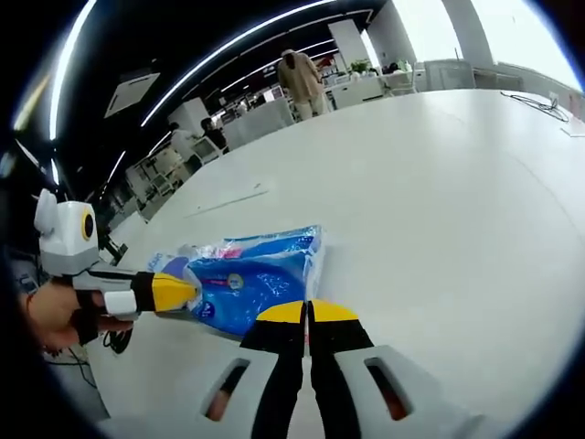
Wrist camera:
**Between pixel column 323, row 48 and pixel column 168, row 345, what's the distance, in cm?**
My estimate is 633.6 cm.

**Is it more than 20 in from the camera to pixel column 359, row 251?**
No

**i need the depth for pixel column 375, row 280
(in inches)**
It's 5.7 in away.

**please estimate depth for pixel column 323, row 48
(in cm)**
The camera is 404.0 cm from pixel column 323, row 48.

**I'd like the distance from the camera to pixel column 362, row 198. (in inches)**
The camera is 9.3 in from pixel column 362, row 198.

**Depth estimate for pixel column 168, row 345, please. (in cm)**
About 15.5 cm from the camera.

